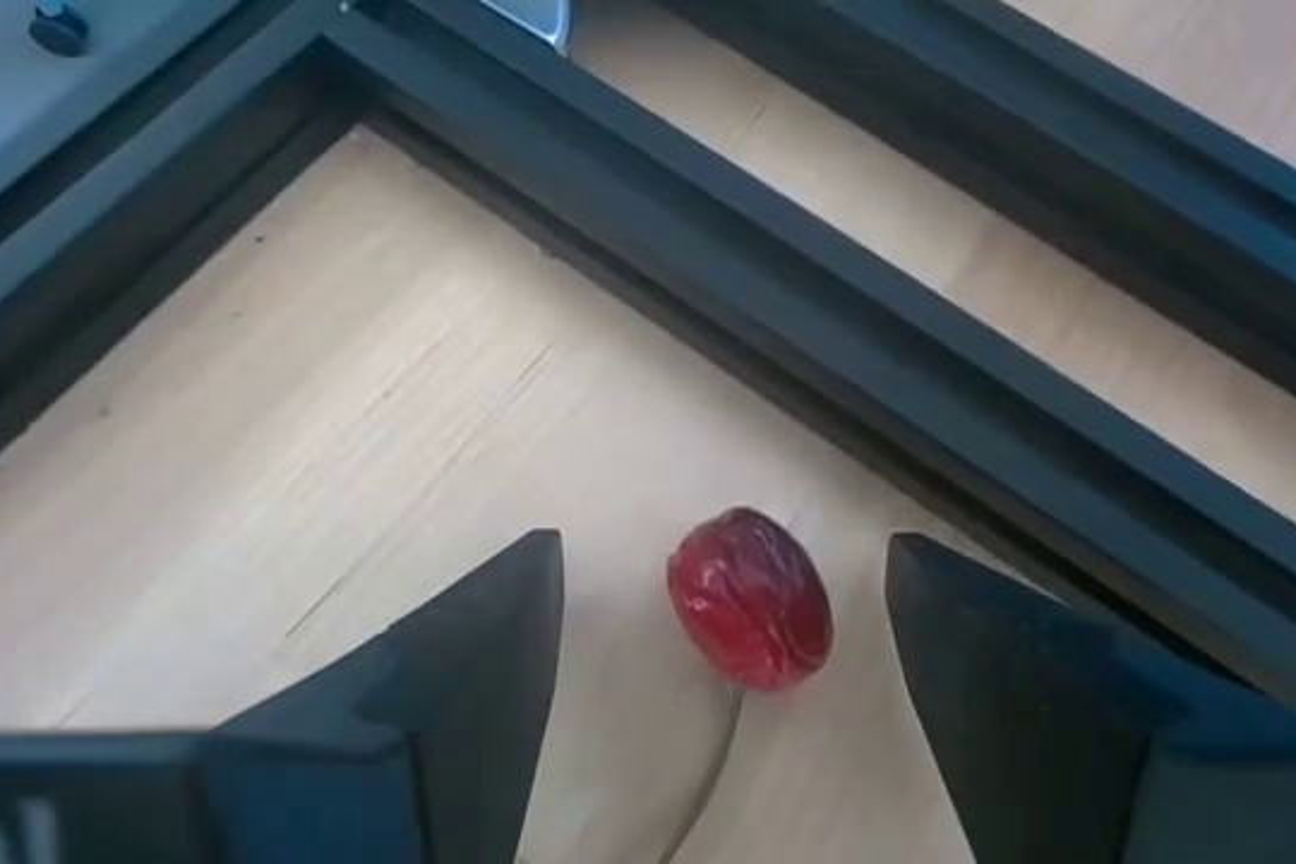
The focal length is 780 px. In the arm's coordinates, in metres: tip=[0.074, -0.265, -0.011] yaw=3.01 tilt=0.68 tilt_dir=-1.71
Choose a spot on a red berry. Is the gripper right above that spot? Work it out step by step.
Red berry: pixel (747, 598)
Where the gripper would land: (750, 566)
Gap right in the picture ≈ 0.000 m
Gap up in the picture ≈ -0.004 m
Picture right, in the arm's axes = (cos(yaw), sin(yaw)) = (cos(3.01), sin(3.01)) = (-0.991, 0.131)
Picture up, in the arm's axes = (-sin(yaw), cos(yaw)) = (-0.131, -0.991)
Move = gap right × picture right + gap up × picture up = 0.000 × (-0.991, 0.131) + (-0.004) × (-0.131, -0.991) = (0.001, 0.004) m
Goal = tip + move = (0.074, -0.265) + (0.001, 0.004) = (0.075, -0.261) m
Distance to move = √(0.001² + 0.004²) = 0.004 m
Lined up (within 0.02 m)? 0.004 < 0.02, so yes
